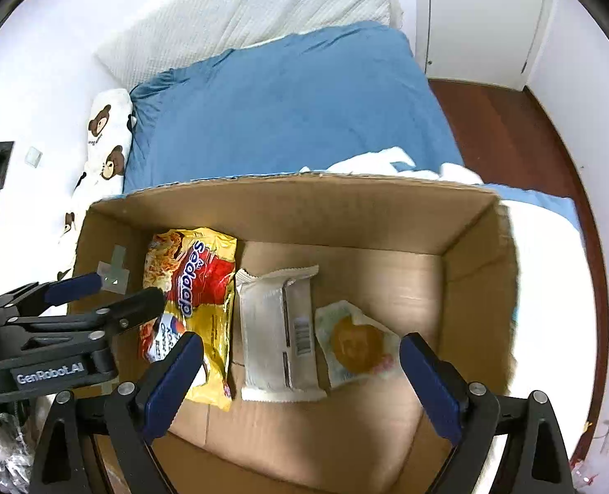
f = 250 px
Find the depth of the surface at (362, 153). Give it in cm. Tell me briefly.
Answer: The surface at (362, 153) is at a depth of 64.1 centimeters.
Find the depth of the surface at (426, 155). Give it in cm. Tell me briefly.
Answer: The surface at (426, 155) is at a depth of 58.3 centimeters.
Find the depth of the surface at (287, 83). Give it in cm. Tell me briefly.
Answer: The surface at (287, 83) is at a depth of 80.0 centimeters.
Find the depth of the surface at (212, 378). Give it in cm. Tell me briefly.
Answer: The surface at (212, 378) is at a depth of 19.8 centimeters.
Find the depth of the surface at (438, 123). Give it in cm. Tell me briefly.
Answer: The surface at (438, 123) is at a depth of 61.2 centimeters.
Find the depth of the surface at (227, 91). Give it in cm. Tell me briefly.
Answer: The surface at (227, 91) is at a depth of 86.8 centimeters.
